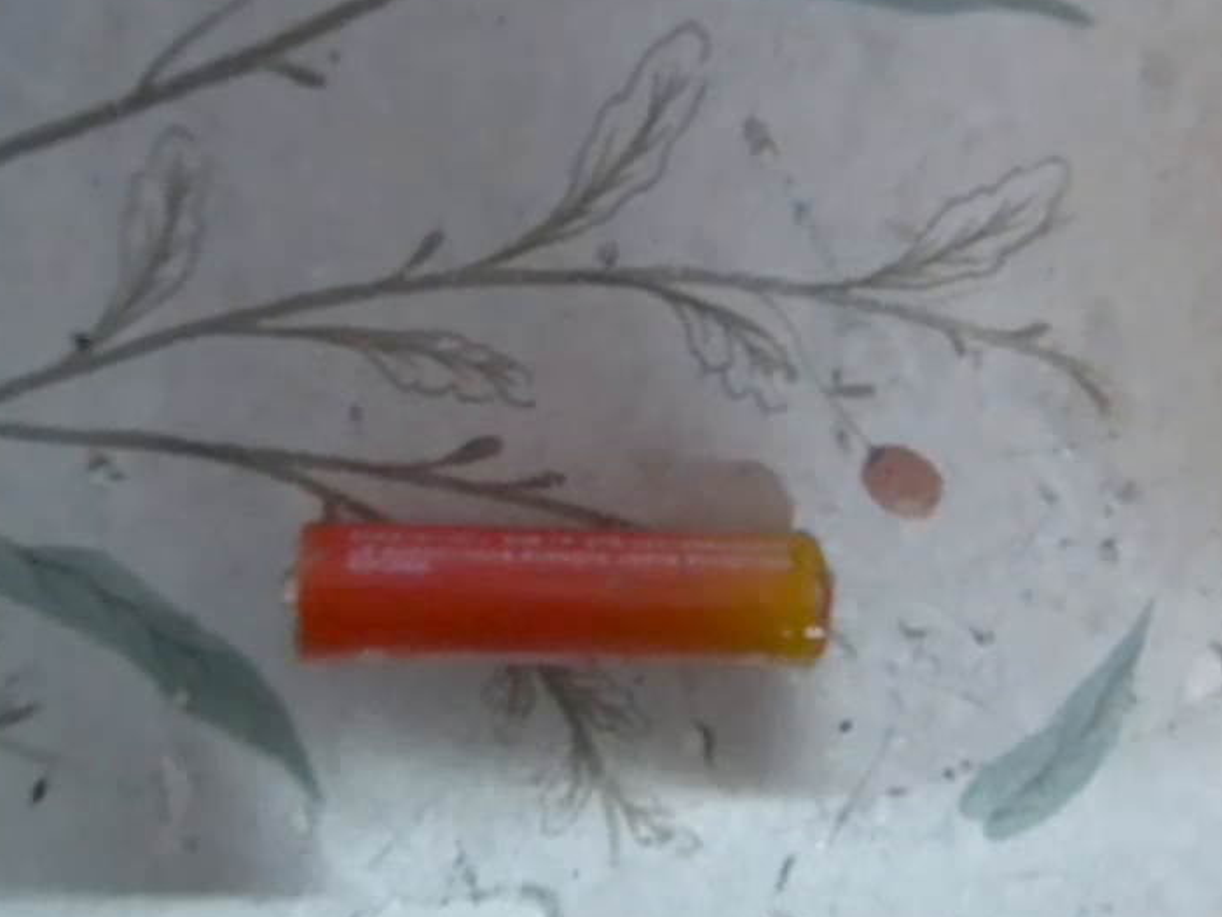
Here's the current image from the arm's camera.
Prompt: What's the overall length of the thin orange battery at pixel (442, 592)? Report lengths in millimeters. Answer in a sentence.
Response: Measured end to end, the thin orange battery at pixel (442, 592) is approximately 44 millimeters.

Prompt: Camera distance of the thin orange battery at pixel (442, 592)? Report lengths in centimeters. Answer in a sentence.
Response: In this image, the depth of the thin orange battery at pixel (442, 592) is roughly 9.4 centimeters.

